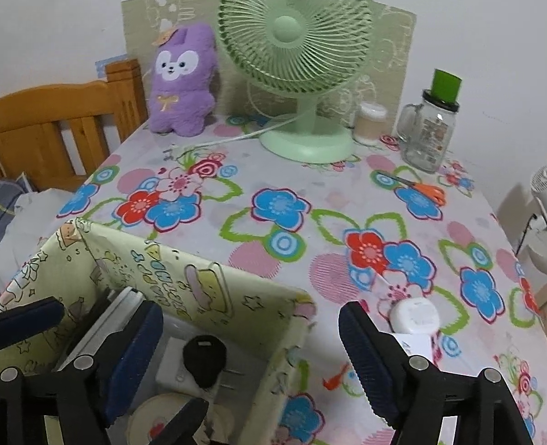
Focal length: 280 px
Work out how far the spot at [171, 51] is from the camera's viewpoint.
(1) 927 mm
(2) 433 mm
2

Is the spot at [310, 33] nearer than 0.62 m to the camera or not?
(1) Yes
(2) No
1

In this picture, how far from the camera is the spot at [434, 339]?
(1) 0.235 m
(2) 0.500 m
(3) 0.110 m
1

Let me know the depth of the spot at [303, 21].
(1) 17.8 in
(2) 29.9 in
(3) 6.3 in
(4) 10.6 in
4

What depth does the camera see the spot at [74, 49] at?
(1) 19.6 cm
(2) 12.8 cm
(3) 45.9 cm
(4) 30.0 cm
3

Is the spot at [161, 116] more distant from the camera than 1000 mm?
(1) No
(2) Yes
1

